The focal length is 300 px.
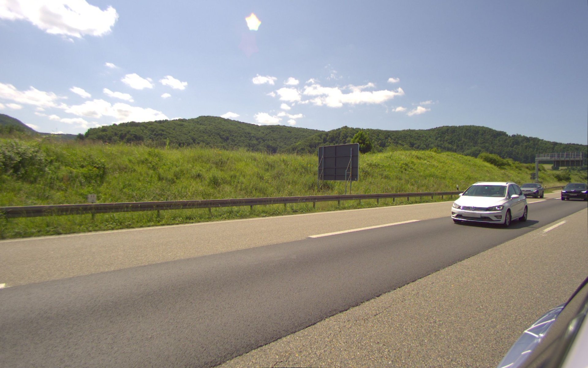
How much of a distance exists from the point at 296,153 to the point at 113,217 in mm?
19840

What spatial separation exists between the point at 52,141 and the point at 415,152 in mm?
40182

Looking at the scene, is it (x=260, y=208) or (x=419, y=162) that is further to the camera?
(x=419, y=162)

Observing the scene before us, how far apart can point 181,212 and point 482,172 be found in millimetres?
50677

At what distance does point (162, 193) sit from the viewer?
1403cm

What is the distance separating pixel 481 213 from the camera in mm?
10578

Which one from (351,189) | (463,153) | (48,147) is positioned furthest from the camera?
(463,153)

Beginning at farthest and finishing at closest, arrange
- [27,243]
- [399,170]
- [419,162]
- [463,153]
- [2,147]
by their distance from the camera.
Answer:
[463,153], [419,162], [399,170], [2,147], [27,243]

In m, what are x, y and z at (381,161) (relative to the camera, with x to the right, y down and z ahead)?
(9.76, -1.98, 32.44)

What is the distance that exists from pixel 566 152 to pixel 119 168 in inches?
3802

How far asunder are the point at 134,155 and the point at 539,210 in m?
21.7

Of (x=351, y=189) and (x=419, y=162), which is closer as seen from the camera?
(x=351, y=189)

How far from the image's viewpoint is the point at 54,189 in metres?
12.1

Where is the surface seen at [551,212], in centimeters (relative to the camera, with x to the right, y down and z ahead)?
(1312, 154, 1527)

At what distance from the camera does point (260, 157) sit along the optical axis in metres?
22.3

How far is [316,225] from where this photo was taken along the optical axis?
10.3m

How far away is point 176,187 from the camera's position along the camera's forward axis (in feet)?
49.1

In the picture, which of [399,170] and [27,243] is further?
[399,170]

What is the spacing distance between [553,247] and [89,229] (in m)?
12.3

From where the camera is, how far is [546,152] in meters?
77.7

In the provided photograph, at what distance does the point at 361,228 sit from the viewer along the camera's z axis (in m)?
9.59

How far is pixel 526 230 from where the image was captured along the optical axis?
9426 mm

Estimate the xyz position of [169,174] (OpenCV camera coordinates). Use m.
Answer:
(-6.28, -0.31, 15.78)
